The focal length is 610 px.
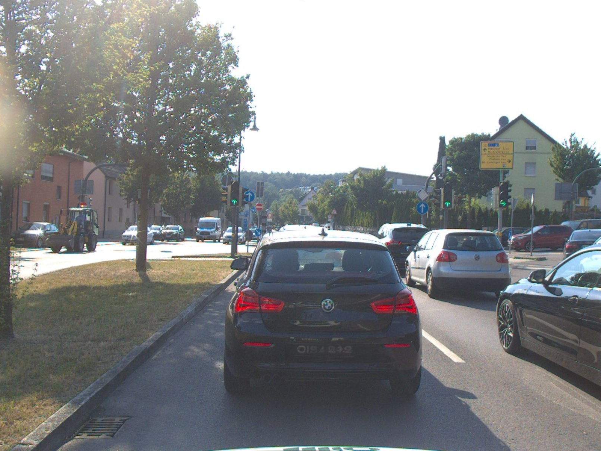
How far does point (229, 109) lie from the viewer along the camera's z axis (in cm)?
1646

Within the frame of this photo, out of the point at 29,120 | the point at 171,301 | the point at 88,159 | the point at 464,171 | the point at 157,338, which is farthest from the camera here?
the point at 464,171

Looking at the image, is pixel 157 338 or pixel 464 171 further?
pixel 464 171

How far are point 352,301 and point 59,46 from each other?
12.9ft

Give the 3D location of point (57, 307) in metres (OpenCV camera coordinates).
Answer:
(-3.96, 1.28, 9.89)

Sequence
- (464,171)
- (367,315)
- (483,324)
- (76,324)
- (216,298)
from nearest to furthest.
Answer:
1. (367,315)
2. (76,324)
3. (483,324)
4. (216,298)
5. (464,171)

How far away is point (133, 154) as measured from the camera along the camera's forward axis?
15717 millimetres

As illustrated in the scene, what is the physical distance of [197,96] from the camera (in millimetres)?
15219

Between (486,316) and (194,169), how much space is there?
11603 mm

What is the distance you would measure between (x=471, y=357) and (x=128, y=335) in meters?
4.14

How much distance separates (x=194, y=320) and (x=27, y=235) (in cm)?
2993

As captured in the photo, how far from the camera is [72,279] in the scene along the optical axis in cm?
1496

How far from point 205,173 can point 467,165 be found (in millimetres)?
39711

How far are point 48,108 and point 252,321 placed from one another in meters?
3.32

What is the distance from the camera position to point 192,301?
10939mm

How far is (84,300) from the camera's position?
438 inches

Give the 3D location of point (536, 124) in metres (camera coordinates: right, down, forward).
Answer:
(26.75, -10.90, 68.80)

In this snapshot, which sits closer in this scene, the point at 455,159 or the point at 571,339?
the point at 571,339

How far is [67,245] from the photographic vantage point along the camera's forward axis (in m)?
31.9

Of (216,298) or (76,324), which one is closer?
(76,324)

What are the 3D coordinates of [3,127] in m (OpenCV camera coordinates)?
(-3.03, -0.95, 6.16)

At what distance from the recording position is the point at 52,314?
9.19 m

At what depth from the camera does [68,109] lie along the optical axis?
7.03 meters
